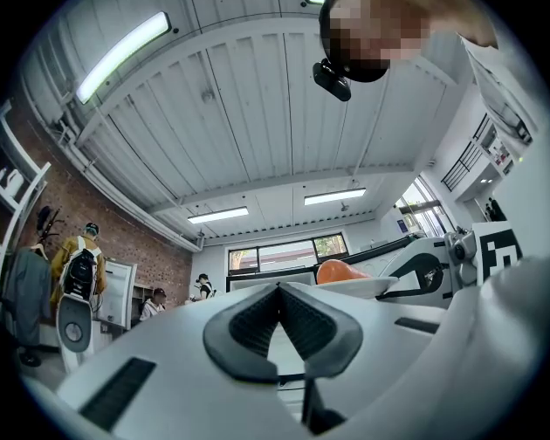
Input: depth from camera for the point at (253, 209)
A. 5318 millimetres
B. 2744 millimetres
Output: B.
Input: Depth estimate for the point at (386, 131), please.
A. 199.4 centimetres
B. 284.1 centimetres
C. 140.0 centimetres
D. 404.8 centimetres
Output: C.
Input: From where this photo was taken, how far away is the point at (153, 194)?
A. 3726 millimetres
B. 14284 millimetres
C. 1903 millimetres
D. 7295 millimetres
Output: C.
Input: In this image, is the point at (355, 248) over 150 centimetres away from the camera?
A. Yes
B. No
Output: A.
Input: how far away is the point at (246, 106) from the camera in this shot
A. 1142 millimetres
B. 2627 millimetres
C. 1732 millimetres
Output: A.
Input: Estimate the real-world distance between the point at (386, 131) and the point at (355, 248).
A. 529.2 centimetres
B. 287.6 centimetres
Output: B.
